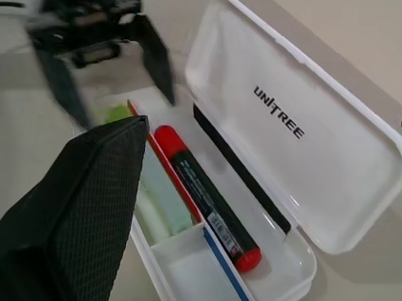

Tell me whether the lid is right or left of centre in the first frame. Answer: right
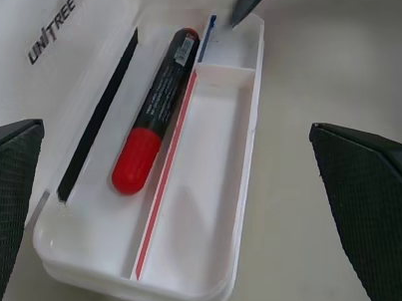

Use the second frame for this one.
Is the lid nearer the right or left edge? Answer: left
